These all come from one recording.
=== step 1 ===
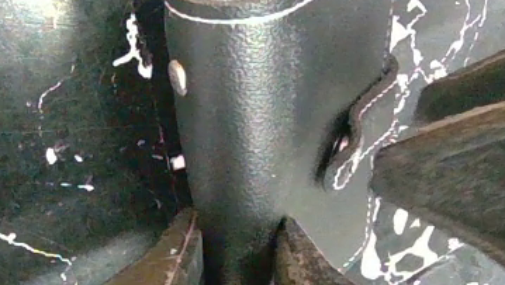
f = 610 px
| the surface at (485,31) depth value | 8 inches |
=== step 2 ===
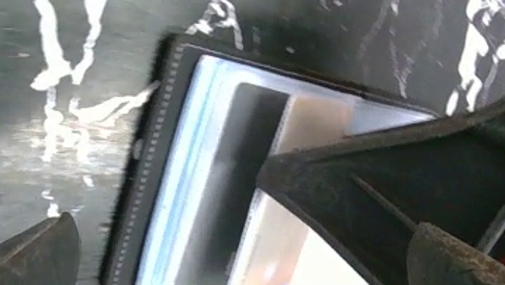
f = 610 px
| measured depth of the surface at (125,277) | 9 inches |
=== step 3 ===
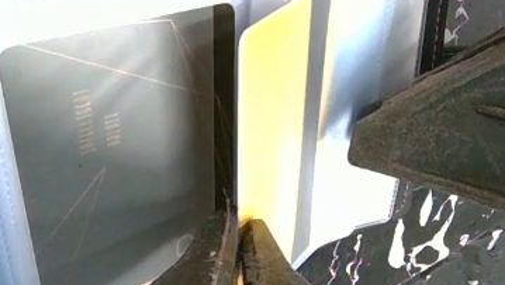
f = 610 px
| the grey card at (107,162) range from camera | 5 inches |
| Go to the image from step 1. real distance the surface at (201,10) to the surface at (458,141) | 2 inches |
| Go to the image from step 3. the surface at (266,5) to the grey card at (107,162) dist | 2 inches |
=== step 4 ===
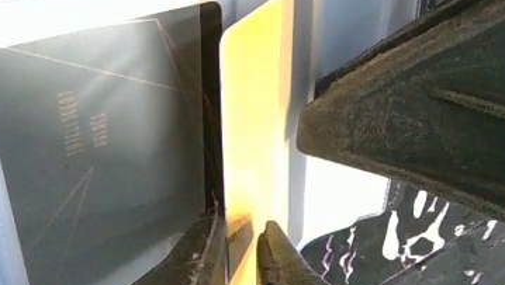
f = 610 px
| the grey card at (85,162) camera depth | 5 inches |
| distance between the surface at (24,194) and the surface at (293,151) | 3 inches |
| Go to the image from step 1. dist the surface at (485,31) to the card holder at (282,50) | 5 inches |
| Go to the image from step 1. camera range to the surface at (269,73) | 4 inches |
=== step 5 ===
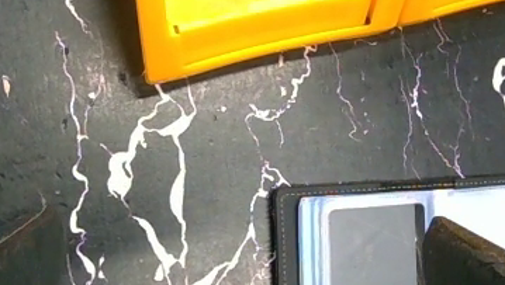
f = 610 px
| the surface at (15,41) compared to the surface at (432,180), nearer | The surface at (15,41) |
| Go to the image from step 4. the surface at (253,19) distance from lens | 6 inches |
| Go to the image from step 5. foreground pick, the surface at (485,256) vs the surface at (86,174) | The surface at (485,256) |
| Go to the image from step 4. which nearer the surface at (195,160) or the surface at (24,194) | The surface at (24,194) |
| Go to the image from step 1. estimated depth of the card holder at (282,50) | 4 inches |
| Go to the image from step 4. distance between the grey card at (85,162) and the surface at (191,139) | 1 inch |
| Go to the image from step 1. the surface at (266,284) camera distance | 5 inches |
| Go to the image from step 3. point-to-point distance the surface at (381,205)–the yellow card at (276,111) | 3 inches |
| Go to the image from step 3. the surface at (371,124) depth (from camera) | 6 inches |
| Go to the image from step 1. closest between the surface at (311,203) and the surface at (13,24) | The surface at (13,24) |
